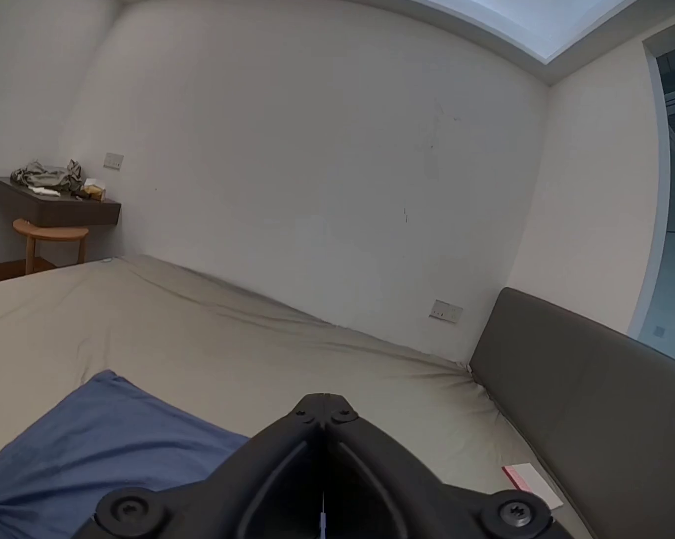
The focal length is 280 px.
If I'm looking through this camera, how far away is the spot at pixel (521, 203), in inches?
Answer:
approximately 52.6 inches
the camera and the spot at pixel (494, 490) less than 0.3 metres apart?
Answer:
no
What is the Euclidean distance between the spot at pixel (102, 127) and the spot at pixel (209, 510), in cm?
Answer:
approximately 223.7 centimetres
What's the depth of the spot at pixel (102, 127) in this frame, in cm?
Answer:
approximately 128.6 centimetres
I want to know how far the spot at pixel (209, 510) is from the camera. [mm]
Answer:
approximately 42 millimetres
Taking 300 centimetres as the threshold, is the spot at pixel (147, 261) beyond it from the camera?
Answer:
no
